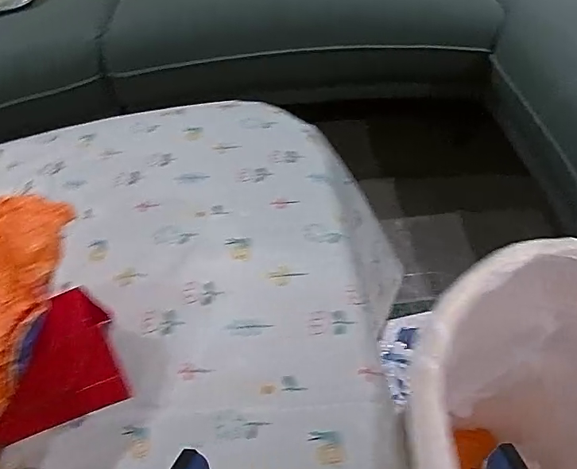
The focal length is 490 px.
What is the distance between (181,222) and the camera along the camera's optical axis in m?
0.326

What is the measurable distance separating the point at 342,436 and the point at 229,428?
57 millimetres

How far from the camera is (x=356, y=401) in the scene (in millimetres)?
236

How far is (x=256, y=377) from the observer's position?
24.7cm

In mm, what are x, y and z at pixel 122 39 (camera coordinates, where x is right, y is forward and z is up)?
(-277, 737, 330)

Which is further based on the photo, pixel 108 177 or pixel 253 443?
pixel 108 177

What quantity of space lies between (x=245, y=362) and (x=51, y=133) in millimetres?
307

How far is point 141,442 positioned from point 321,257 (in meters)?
0.151

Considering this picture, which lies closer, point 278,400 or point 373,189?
point 278,400

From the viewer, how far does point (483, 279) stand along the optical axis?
253 mm

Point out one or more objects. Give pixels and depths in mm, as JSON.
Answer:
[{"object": "clothed table", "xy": [225, 252], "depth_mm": 306}]

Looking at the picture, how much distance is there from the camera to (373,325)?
0.273 metres

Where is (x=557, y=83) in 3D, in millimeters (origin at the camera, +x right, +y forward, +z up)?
(391, 635, 244)

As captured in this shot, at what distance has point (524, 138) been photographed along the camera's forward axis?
0.759 metres

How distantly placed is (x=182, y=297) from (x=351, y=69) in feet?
2.138

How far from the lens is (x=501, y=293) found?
0.267 meters

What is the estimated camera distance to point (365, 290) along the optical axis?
29.6 centimetres

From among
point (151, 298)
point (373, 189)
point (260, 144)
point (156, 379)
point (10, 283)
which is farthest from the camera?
point (373, 189)
